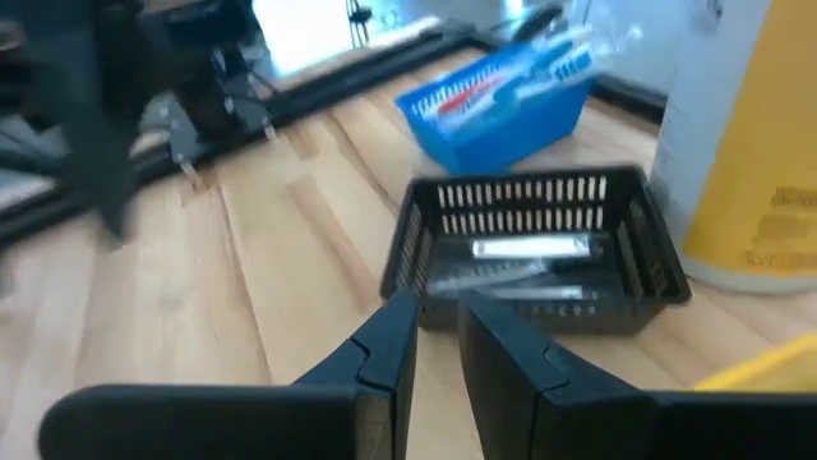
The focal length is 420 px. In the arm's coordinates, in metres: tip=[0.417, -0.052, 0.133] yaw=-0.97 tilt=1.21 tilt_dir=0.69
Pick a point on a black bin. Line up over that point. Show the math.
Black bin: pixel (536, 257)
Spot straight below the gripper: below the picture
Gap right in the picture ≈ 0.051 m
Gap up in the picture ≈ 0.132 m
Picture right, in the arm's axes = (cos(yaw), sin(yaw)) = (cos(-0.97), sin(-0.97)) = (0.565, -0.825)
Picture up, in the arm's axes = (-sin(yaw), cos(yaw)) = (0.825, 0.565)
Move = gap right × picture right + gap up × picture up = 0.051 × (0.565, -0.825) + 0.132 × (0.825, 0.565) = (0.138, 0.033) m
Target = tip + move = (0.417, -0.052) + (0.138, 0.033) = (0.555, -0.019) m
Length of the move = √(0.138² + 0.033²) = 0.142 m
Lined up before the move (within 0.02 m)? 0.142 ≥ 0.02, so no
